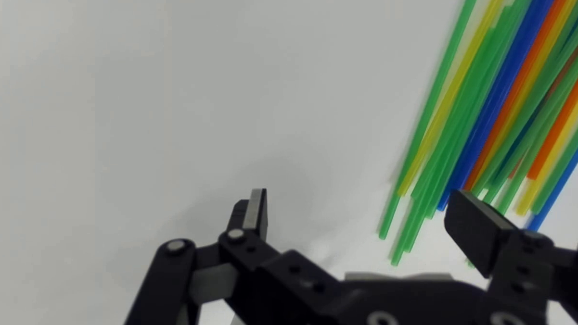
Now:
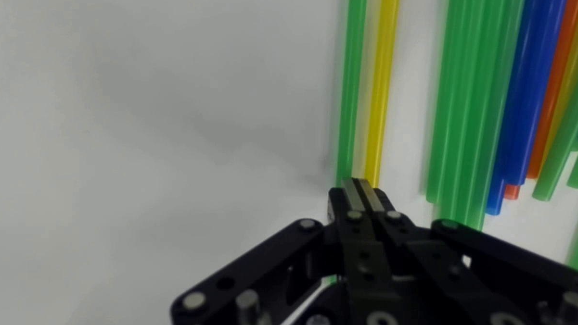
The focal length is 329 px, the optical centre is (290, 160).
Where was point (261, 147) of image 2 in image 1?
[334, 141]
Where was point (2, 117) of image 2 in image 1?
[213, 86]
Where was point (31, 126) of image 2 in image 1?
[225, 95]
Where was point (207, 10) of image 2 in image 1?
[335, 69]
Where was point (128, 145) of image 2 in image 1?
[269, 119]
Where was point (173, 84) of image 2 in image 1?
[305, 97]
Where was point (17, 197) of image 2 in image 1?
[198, 128]
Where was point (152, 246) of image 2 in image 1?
[256, 177]
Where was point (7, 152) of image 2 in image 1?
[206, 104]
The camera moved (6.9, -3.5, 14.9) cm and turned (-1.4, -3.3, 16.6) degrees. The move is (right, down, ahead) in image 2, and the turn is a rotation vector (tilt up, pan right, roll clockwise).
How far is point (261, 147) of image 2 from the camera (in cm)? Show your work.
Match in image 1: (334, 141)
Lens distortion: small
With the camera's turn undone = (334, 141) rotated by (1.4, 3.3, -16.6) degrees = (345, 118)
Disparity in x = 345 - 261 = 84 px
Pixels from centre = 345 - 290 = 55 px
Depth = (focal length * move right - pixels from centre * move ahead) / disparity = (329 * 6.9 - 55 * 14.9) / 84 = (2270.1 - 819.5) / 84 = 1450.6 / 84 = 17.3 cm
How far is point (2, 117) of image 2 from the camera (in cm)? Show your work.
Match in image 1: (213, 86)
Lens distortion: small
With the camera's turn undone = (213, 86) rotated by (1.4, 3.3, -16.6) degrees = (213, 101)
Disparity in x = 213 - 2 = 211 px
Pixels from centre = 213 - 290 = -77 px
Depth = (focal length * move right - pixels from centre * move ahead) / disparity = (329 * 6.9 - (-77) * 14.9) / 211 = (2270.1 - (-1147.3)) / 211 = 3417.4 / 211 = 16.2 cm
